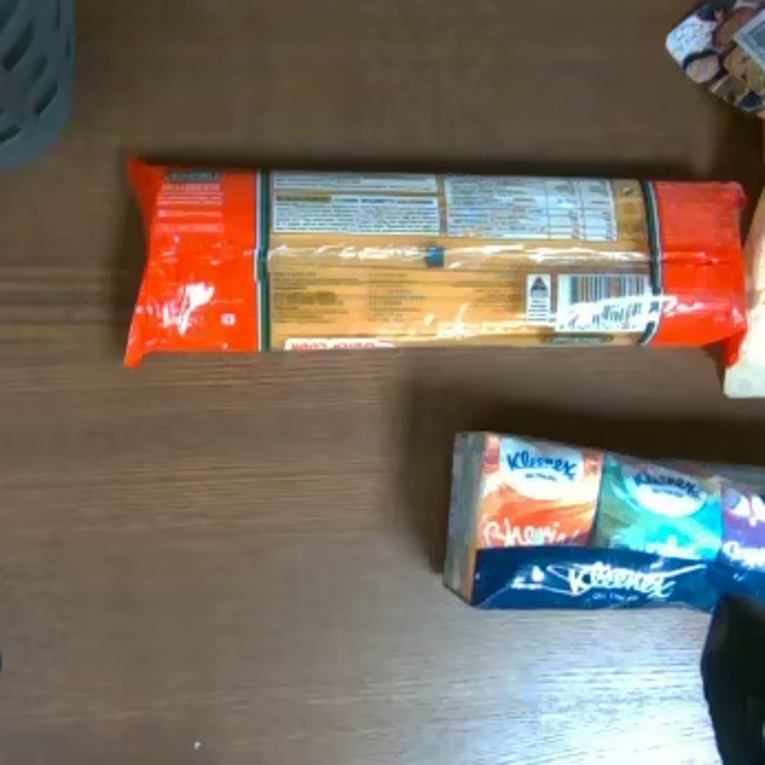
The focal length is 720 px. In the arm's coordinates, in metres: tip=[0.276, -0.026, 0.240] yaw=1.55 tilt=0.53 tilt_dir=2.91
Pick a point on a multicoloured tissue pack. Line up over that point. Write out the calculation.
Multicoloured tissue pack: at (587, 529)
Going straight down, the gripper lands at: (289, 487)
Offset right in the picture ≈ 0.119 m
Offset up in the picture ≈ -0.013 m
Picture right, in the arm's axes = (cos(yaw), sin(yaw)) = (cos(1.55), sin(1.55)) = (0.021, 1.000)
Picture up, in the arm's axes = (-sin(yaw), cos(yaw)) = (-1.000, 0.021)
Move = offset right * picture right + offset up * picture up = 0.119 * (0.021, 1.000) + (-0.013) * (-1.000, 0.021) = (0.015, 0.119) m
New position = tip + move = (0.276, -0.026) + (0.015, 0.119) = (0.291, 0.093) m
Length of the move = sqrt(0.015^2 + 0.119^2) = 0.120 m
Lined up to begin with (within 0.02 m)? 0.120 >= 0.02, so no
